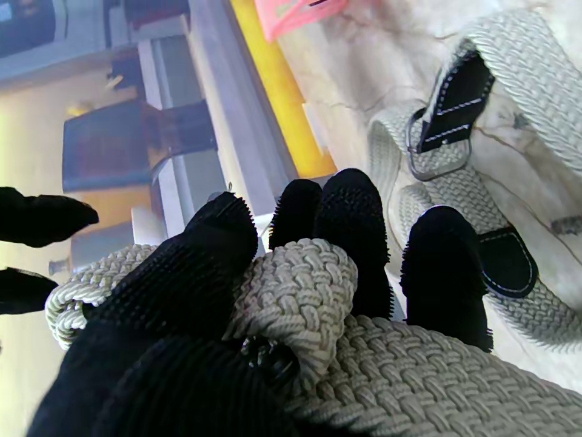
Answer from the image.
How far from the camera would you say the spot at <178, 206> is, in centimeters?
49.6
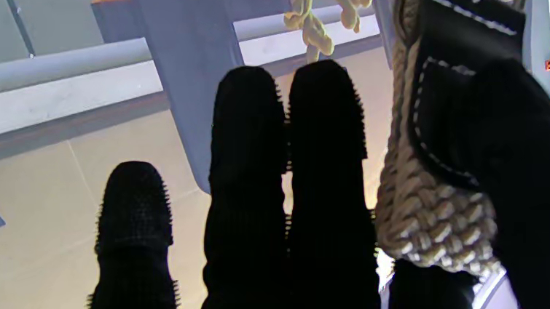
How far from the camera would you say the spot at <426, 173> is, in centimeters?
9.6
